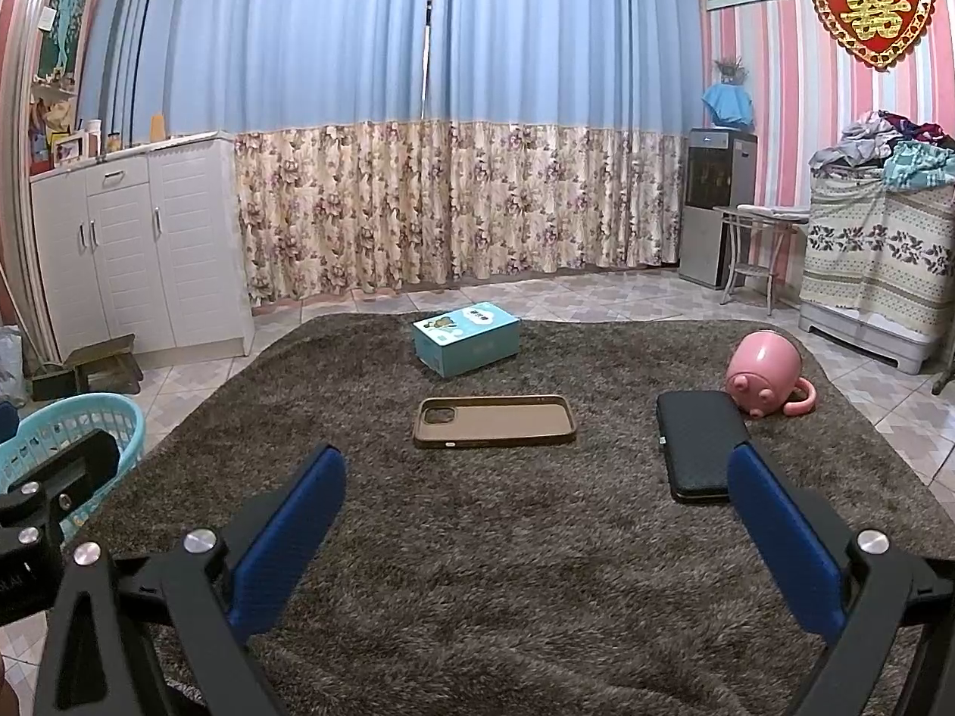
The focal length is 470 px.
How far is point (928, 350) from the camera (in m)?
1.511
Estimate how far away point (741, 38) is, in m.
2.572
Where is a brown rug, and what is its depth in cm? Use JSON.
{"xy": [522, 617], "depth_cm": 22.3}
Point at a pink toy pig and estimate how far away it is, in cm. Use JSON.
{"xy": [766, 365], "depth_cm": 42.7}
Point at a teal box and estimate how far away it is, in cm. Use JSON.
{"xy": [479, 334], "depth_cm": 52.1}
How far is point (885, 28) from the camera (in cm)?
163.6
